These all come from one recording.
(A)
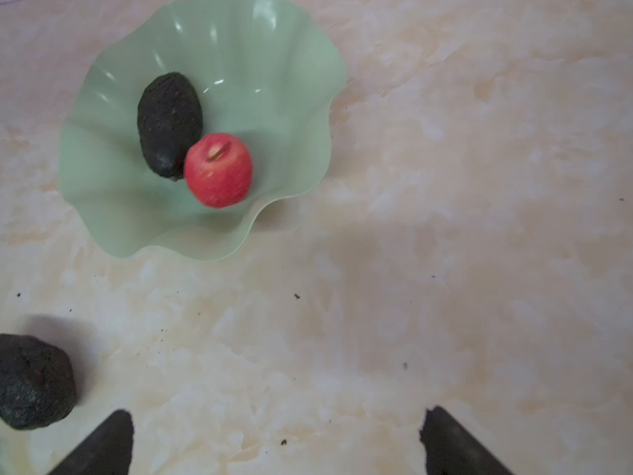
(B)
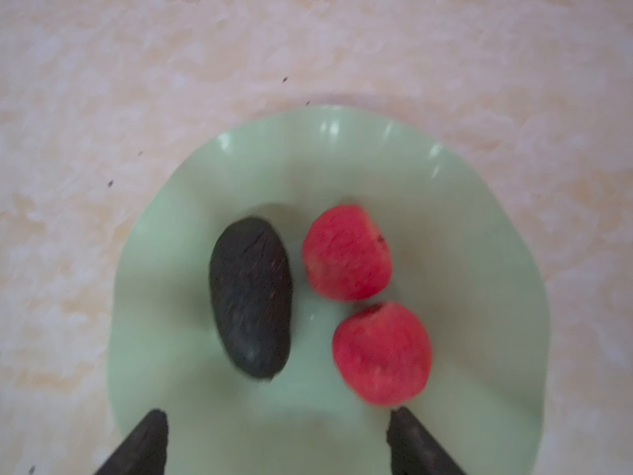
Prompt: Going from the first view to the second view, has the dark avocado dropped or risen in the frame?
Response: Dropped.

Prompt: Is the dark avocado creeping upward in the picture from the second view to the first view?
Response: Yes.

